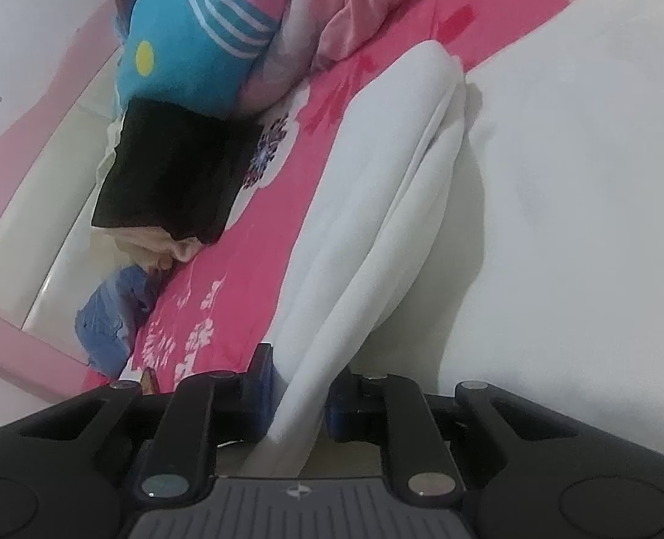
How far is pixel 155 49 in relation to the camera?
621 mm

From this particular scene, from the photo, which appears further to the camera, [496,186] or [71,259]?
[71,259]

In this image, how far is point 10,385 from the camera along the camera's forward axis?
0.954 m

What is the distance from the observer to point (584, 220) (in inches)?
4.86

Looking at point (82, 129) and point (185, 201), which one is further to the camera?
point (82, 129)

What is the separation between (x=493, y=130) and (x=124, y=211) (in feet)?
1.953

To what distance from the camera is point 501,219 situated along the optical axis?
0.156m

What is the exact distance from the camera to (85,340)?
31.02 inches

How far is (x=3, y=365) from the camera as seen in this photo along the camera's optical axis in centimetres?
91.3

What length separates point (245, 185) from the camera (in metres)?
0.650

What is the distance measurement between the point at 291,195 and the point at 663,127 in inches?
14.19

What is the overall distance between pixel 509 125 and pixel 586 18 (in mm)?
71

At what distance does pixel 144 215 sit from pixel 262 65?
28.2 cm

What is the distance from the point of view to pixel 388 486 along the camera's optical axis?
6.3 cm

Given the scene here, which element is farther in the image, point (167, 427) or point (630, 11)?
point (630, 11)

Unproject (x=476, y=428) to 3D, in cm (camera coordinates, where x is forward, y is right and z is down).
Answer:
(7.7, 2.7, 2.9)

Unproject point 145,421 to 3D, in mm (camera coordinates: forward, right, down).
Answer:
(81, -36, 31)
